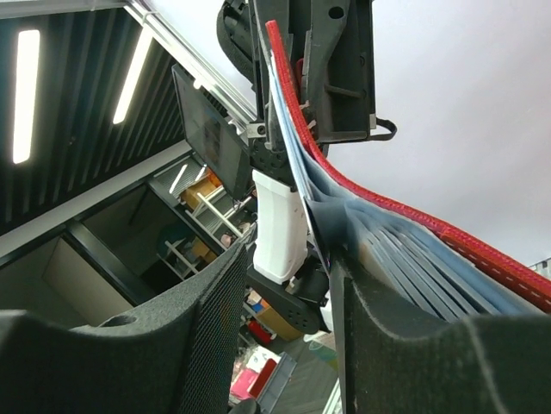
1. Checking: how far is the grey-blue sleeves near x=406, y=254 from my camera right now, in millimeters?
107 millimeters
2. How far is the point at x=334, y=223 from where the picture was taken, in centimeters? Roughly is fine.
13 centimeters
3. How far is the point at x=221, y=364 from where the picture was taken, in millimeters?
102 millimeters
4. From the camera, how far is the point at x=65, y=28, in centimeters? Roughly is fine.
247 centimeters
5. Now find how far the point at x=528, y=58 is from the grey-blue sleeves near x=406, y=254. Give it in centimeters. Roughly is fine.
53 centimeters
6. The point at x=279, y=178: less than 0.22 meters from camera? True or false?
false
